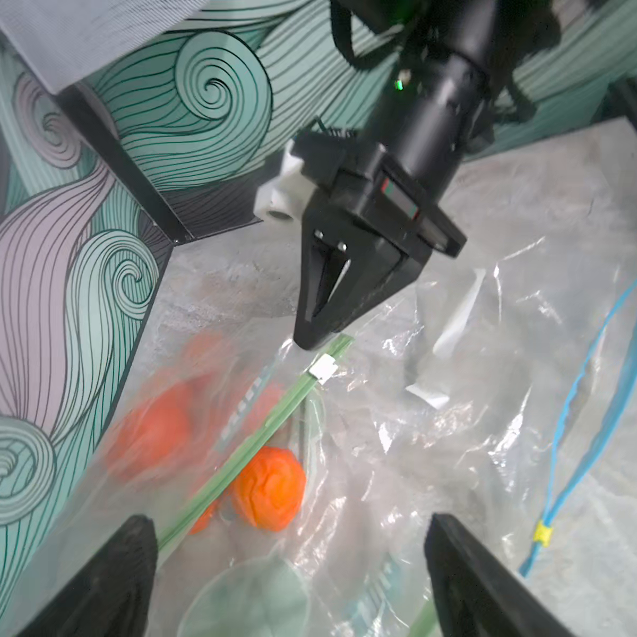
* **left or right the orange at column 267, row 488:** left
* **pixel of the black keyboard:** not in the image
